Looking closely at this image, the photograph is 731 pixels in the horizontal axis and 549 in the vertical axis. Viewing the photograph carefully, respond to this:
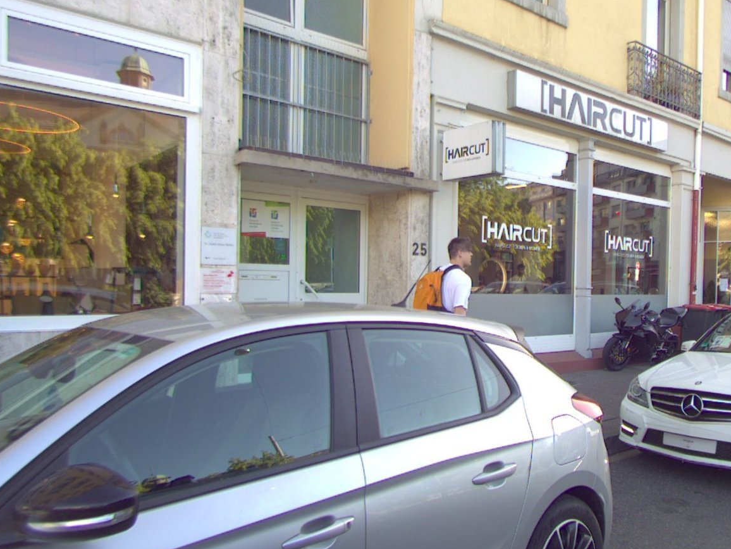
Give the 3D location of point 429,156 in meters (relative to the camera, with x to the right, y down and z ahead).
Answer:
(0.81, -1.43, 7.87)

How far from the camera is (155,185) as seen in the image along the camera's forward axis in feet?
25.3

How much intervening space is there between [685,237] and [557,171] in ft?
12.2

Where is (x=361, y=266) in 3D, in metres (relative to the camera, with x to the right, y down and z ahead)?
(-0.04, -0.10, 8.25)

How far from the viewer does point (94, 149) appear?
1025 cm

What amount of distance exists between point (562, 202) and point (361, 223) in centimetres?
367

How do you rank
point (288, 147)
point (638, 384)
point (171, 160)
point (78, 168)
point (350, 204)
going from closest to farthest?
point (638, 384), point (171, 160), point (288, 147), point (350, 204), point (78, 168)

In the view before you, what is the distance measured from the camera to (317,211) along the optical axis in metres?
9.61

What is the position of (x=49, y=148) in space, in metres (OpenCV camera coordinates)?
(-5.80, -2.24, 12.55)

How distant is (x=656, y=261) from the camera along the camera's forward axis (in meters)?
11.5

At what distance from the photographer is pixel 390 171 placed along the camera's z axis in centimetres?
728

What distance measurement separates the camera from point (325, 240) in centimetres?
942

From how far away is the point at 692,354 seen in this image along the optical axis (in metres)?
5.69

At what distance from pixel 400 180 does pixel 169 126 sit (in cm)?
262

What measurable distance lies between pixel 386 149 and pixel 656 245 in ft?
21.2

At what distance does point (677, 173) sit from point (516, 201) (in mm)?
4818

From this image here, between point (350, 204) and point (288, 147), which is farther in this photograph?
point (350, 204)

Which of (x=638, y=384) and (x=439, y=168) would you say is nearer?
(x=638, y=384)

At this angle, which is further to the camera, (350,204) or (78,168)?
(78,168)

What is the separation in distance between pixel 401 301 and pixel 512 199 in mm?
13697

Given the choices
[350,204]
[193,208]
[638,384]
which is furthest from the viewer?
[350,204]

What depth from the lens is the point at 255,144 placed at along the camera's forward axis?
6377 mm

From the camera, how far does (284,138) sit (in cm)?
772
